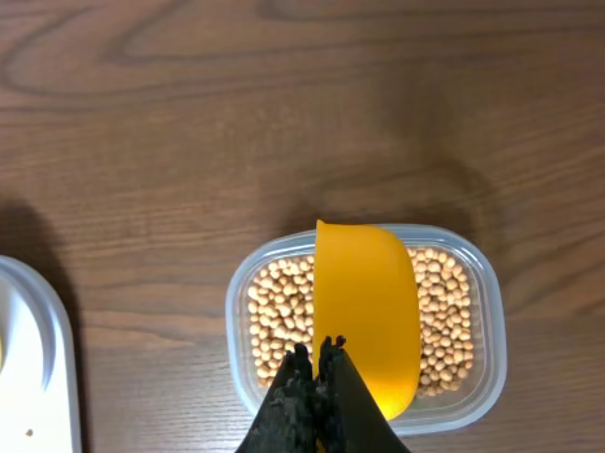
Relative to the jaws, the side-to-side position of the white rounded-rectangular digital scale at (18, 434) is 0.23m to the left.
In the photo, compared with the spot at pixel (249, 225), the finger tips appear lower.
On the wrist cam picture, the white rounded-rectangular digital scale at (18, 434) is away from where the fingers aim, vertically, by 0.22m down.
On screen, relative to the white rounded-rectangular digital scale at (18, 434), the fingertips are higher.
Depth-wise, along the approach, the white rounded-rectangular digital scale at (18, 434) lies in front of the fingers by 0.17m.
